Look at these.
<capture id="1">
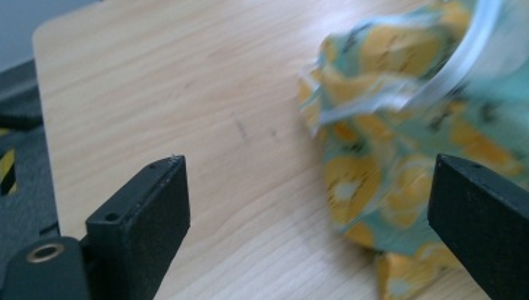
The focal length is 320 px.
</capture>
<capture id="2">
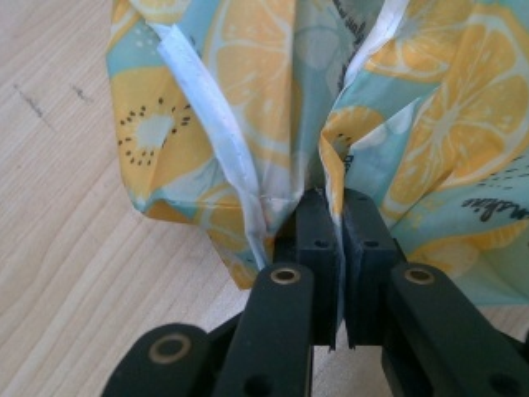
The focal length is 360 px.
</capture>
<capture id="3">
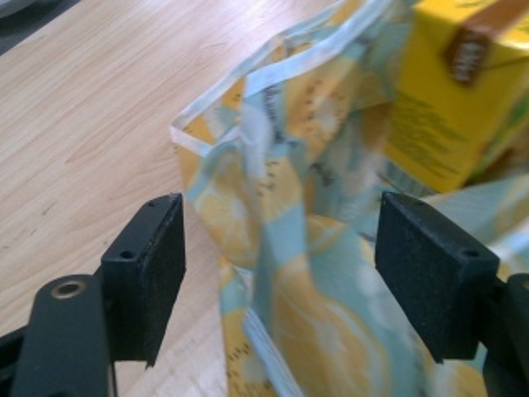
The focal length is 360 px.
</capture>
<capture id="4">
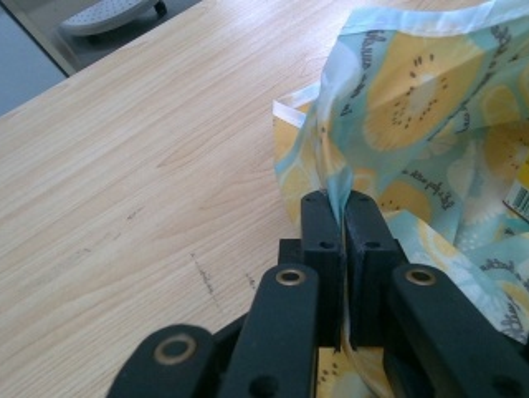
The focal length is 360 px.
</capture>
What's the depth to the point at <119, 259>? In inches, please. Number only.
9.0
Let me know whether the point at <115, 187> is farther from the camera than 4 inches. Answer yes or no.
Yes
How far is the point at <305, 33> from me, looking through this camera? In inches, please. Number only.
11.9
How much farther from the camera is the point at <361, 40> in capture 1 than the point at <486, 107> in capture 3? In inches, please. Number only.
1.8
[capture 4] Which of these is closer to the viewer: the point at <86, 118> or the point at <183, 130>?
point at <183, 130>
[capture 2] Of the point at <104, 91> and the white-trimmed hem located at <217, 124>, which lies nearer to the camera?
white-trimmed hem located at <217, 124>
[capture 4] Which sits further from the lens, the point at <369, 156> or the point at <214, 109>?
point at <214, 109>
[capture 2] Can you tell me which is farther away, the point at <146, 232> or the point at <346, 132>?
point at <146, 232>
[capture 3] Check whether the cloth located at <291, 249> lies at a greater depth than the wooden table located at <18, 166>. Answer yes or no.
No
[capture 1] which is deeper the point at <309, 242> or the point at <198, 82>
point at <198, 82>
